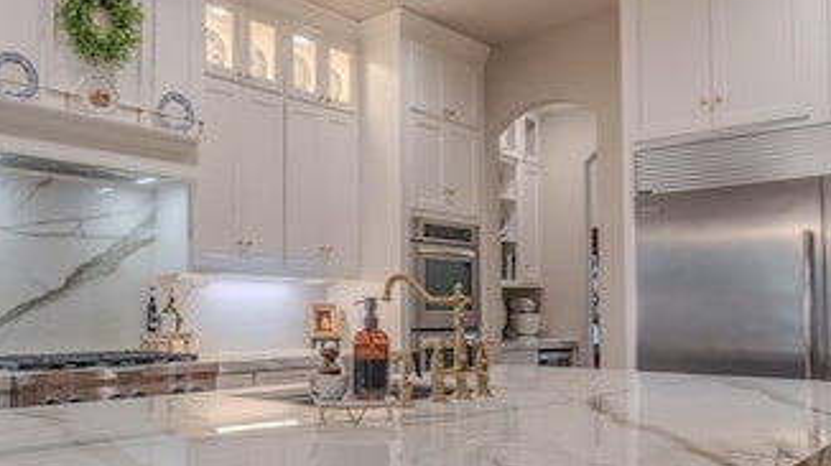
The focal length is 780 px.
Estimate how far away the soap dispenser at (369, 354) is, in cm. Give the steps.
Endpoints: (371, 297), (371, 400)
Physical size ≈ 22.9 cm
Size in pixels = 400 - 297 = 103 px
Distance from the camera = focal length * physical size / size in pixels = 780 * 22.9 / 103 = 173.4 cm
